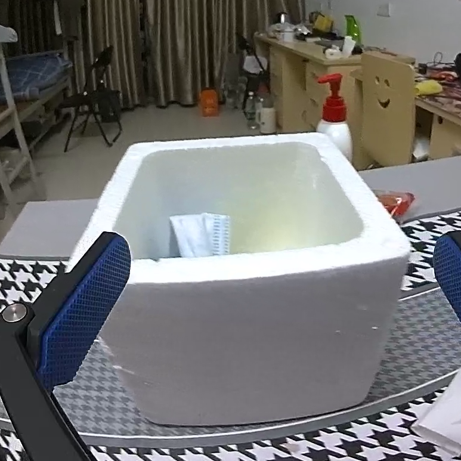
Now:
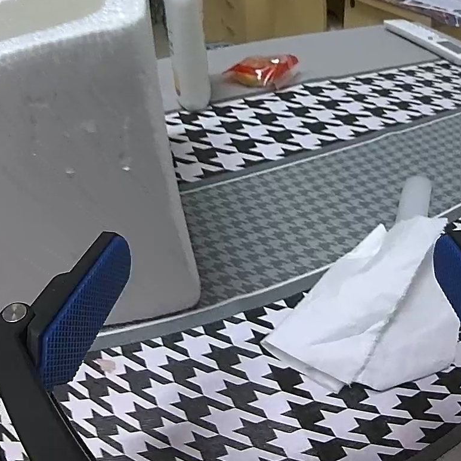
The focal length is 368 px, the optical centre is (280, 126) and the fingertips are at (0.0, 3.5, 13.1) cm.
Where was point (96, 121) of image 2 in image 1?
[370, 304]
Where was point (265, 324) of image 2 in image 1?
[410, 414]
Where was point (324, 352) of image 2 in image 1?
[458, 429]
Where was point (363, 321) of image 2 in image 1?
out of view
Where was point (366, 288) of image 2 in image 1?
out of view
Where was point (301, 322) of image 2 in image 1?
[443, 411]
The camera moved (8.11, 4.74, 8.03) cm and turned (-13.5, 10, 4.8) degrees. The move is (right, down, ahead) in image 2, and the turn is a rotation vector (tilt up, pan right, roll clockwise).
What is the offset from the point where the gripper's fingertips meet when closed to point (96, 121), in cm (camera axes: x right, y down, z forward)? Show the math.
In image 1: (370, 304)
Lens distortion: too large to triangulate
Depth: about 11.1 cm
Right of the camera: about -6.1 cm
Down from the camera: about -0.2 cm
From the fingertips = (right, down, depth) - fingertips = (-6.1, -0.2, 11.1) - (0.0, 3.5, 13.1) = (-6.1, -3.7, -2.0) cm
Between the fingers? no
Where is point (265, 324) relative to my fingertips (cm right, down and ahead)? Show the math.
In image 1: (410, 414)
Lens distortion: too large to triangulate
Depth: about 17.8 cm
Right of the camera: about -0.8 cm
Down from the camera: about 10.7 cm
From the fingertips = (right, down, depth) - fingertips = (-0.8, 10.7, 17.8) - (0.0, 3.5, 13.1) = (-0.8, 7.2, 4.7) cm
Between the fingers? no
